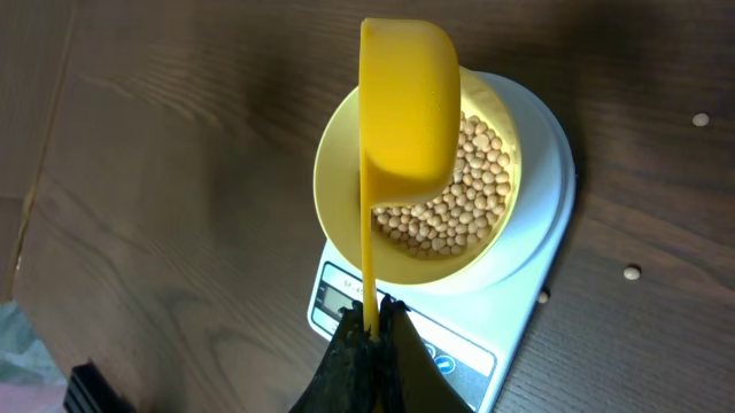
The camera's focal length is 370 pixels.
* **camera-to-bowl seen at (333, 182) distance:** 23.2cm
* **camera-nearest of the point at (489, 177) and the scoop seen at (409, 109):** the scoop seen at (409, 109)
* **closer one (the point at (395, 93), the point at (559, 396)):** the point at (395, 93)
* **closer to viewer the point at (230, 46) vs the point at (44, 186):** the point at (230, 46)
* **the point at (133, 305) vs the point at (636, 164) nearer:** the point at (636, 164)
